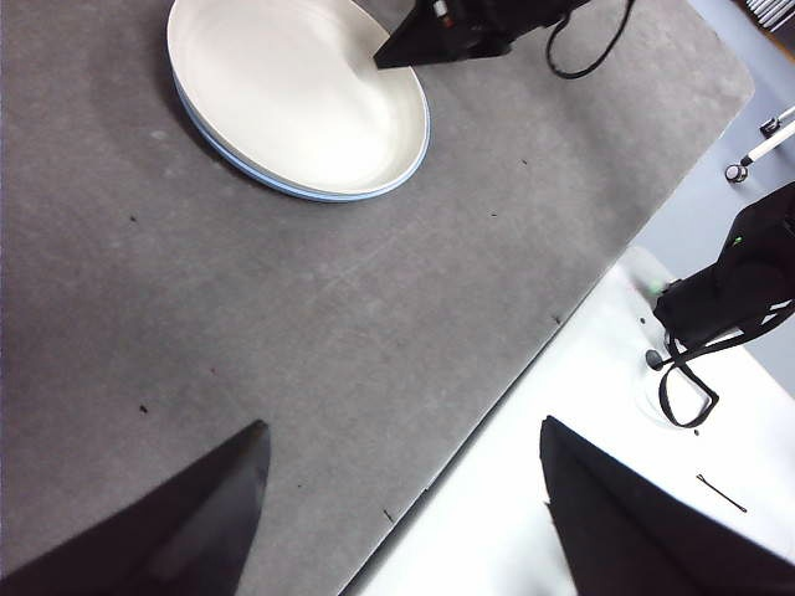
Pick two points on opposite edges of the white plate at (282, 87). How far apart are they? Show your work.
True size ≈ 19.5 cm
Edge pixels: (183, 100), (425, 100)
Apparent size = 425 - 183 = 242 px
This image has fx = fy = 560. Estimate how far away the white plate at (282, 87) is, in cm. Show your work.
Depth = focal length · true size / apparent size = 560 · 19.5 / 242 = 45.1 cm
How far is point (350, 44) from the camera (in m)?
0.493
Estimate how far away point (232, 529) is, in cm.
10.1
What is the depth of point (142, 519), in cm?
8.2
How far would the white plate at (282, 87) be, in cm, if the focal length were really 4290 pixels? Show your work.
Depth = focal length · true size / apparent size = 4290 · 19.5 / 242 = 345.7 cm
